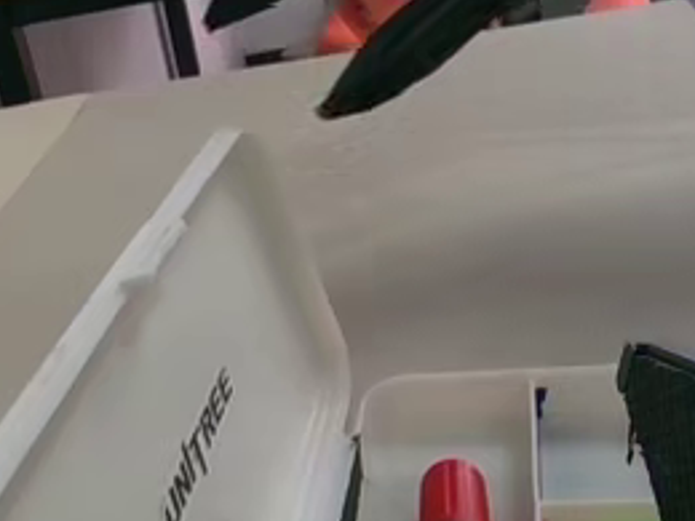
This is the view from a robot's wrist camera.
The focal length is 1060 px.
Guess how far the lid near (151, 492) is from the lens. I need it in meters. It's about 0.196 meters away.
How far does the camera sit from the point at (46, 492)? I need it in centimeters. I'd estimate 16.0 centimeters.
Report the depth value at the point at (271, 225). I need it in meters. The camera is 0.297 meters from the point at (271, 225).
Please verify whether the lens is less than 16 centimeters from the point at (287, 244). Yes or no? No.
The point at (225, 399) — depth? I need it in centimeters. Roughly 24.3 centimeters from the viewpoint.
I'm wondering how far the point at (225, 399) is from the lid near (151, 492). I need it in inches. Around 1.9 inches.
